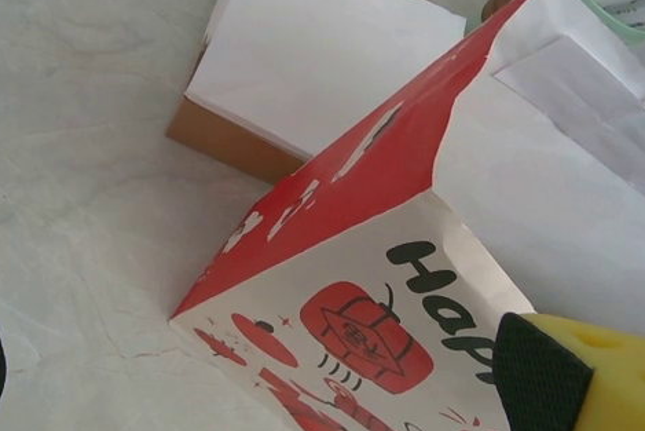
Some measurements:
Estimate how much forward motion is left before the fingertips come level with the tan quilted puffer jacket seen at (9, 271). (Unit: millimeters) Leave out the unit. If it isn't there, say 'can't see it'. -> can't see it
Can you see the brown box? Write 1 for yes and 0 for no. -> 1
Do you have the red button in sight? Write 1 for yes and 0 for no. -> 0
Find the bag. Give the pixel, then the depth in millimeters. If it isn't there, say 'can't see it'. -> (389, 263), 148 mm
